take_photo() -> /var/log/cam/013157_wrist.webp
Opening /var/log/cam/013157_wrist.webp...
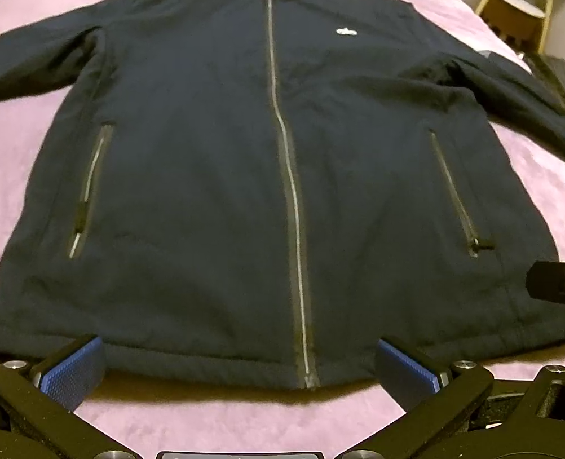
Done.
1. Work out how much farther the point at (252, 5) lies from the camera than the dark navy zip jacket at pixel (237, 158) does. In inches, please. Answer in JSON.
{"result_in": 7.6}
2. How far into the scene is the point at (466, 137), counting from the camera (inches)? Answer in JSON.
{"result_in": 16.8}
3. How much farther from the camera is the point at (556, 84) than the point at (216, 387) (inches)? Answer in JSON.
{"result_in": 55.1}
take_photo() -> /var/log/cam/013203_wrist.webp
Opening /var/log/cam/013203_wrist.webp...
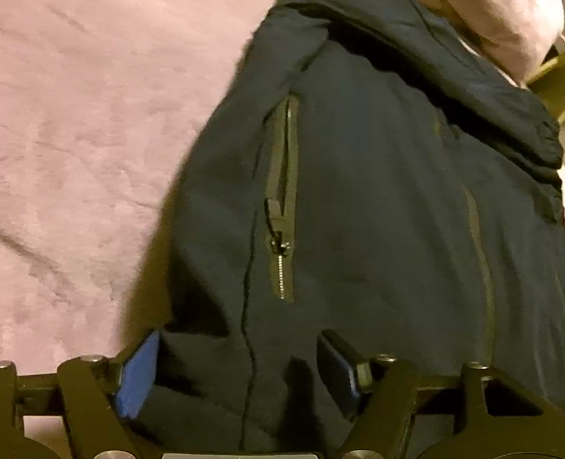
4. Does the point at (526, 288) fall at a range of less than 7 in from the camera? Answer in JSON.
{"result": false}
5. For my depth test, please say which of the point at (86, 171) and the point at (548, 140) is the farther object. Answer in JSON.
{"result": "point at (548, 140)"}
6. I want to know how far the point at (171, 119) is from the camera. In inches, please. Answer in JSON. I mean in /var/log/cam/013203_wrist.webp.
{"result_in": 8.8}
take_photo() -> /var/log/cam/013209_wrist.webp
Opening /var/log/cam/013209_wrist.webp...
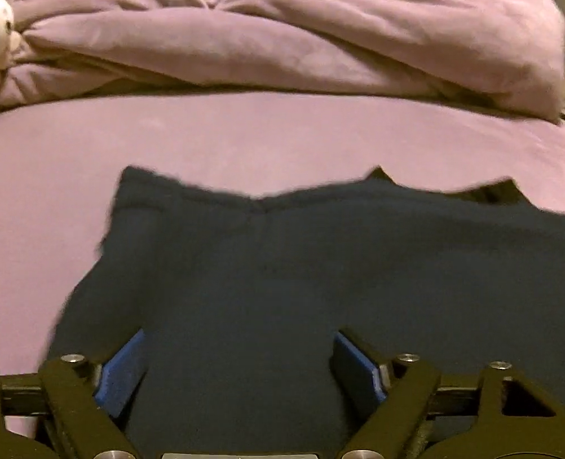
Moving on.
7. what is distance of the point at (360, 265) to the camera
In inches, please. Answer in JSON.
{"result_in": 8.1}
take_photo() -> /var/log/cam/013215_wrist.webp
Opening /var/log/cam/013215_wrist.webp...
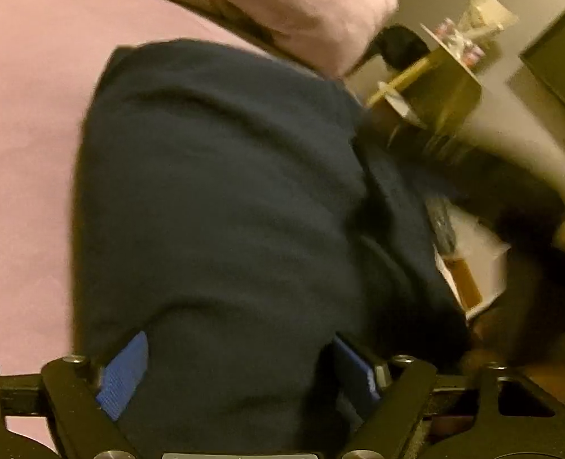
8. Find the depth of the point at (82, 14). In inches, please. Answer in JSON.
{"result_in": 17.3}
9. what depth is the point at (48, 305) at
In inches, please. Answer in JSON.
{"result_in": 8.5}
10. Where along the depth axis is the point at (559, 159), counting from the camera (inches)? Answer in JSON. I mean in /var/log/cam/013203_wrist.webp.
{"result_in": 20.6}
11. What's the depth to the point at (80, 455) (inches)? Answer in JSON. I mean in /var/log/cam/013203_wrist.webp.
{"result_in": 2.3}
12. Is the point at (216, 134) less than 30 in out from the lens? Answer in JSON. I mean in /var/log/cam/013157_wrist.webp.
{"result": true}
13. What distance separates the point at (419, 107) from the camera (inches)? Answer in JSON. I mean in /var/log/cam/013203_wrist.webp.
{"result_in": 15.6}
